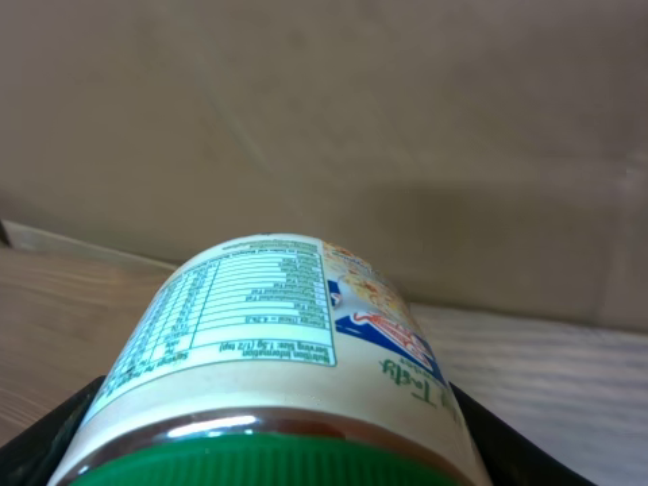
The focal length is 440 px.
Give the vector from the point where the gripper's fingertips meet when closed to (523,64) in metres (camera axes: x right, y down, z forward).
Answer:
(0.067, -0.085, 0.036)

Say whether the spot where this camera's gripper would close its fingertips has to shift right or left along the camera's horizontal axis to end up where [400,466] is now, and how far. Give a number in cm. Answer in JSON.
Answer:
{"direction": "right", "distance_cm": 2.0}

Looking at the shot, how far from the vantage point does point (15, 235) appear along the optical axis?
21.15 inches

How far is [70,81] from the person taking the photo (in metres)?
0.21

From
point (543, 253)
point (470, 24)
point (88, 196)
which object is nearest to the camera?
point (470, 24)

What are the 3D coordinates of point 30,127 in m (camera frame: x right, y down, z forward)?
(-0.192, -0.076, 0.266)

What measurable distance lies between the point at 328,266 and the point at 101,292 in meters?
0.39

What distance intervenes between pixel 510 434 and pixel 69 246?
1.692 feet

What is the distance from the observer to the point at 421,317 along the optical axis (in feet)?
0.92

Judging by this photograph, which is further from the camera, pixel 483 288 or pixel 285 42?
pixel 483 288

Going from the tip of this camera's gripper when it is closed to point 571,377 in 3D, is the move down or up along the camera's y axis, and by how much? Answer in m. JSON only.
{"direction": "down", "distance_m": 0.033}

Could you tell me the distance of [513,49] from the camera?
0.418ft

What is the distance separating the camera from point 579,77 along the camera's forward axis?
0.13 metres

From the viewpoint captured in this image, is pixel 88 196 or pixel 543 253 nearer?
pixel 543 253

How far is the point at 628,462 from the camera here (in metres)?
0.21

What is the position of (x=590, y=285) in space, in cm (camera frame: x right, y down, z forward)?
(12.3, 2.0, 21.7)

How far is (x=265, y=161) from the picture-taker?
213mm

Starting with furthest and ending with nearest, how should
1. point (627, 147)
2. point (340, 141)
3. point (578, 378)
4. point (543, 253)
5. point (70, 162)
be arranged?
point (70, 162)
point (578, 378)
point (543, 253)
point (340, 141)
point (627, 147)

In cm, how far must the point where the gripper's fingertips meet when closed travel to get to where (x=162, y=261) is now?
34.0

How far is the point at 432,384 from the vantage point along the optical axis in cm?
7.3

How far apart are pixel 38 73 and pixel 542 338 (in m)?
0.30

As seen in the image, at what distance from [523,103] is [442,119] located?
2.5cm

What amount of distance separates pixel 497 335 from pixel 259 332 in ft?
0.73

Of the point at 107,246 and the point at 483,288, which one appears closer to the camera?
the point at 483,288

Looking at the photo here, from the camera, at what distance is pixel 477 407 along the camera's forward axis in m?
0.08

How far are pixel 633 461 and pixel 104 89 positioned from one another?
297 mm

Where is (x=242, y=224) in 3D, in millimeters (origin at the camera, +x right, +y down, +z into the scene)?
(-54, -12, 284)
